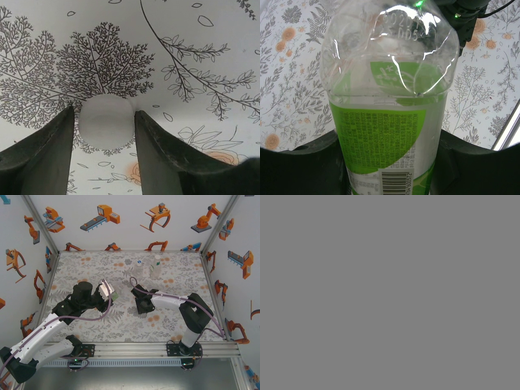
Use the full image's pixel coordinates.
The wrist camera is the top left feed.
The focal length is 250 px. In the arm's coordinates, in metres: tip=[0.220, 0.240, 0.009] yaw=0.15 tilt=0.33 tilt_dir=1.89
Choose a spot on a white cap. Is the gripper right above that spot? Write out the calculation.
White cap: pixel (105, 122)
Spot straight below the gripper: (103, 113)
Offset right in the picture ≈ 0.002 m
Offset up in the picture ≈ 0.001 m
Picture right, in the arm's axes = (cos(yaw), sin(yaw)) = (cos(0.15), sin(0.15)) = (0.989, 0.149)
Picture up, in the arm's axes = (-sin(yaw), cos(yaw)) = (-0.149, 0.989)
Move = offset right × picture right + offset up × picture up = 0.002 × (0.989, 0.149) + 0.001 × (-0.149, 0.989) = (0.002, 0.001) m
New position = tip + move = (0.220, 0.240) + (0.002, 0.001) = (0.222, 0.241) m
Distance to move = √(0.002² + 0.001²) = 0.002 m
Lined up (within 0.02 m)? 0.002 < 0.02, so yes
